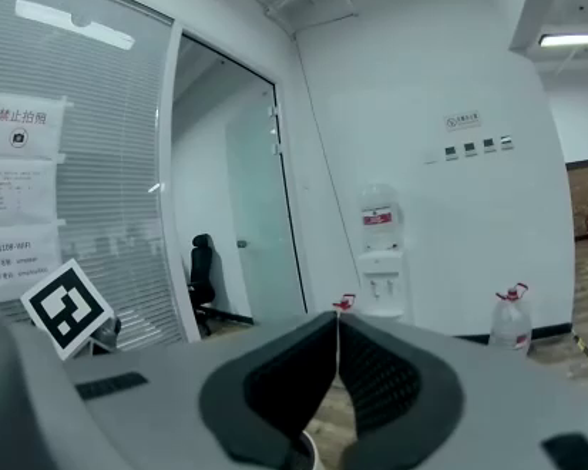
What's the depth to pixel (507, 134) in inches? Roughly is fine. 33
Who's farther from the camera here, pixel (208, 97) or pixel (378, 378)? pixel (208, 97)
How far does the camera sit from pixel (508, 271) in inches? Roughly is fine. 38
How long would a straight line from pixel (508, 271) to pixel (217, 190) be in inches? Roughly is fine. 114
